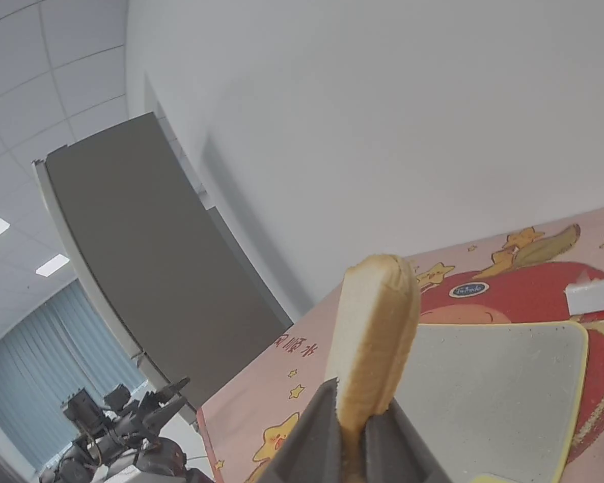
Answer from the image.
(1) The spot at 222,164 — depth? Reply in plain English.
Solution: About 119.1 cm from the camera.
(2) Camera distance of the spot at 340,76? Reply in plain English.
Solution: It's about 51.5 cm away.
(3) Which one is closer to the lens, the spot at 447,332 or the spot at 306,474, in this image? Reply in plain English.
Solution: That's the spot at 306,474.
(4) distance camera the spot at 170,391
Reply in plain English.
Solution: About 42.7 cm from the camera.
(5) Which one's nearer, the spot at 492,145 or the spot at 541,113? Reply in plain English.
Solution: Pretty sure it's the spot at 541,113.
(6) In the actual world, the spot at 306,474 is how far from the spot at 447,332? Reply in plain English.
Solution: roughly 29.9 cm
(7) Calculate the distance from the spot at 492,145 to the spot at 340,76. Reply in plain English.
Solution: approx 34.6 cm
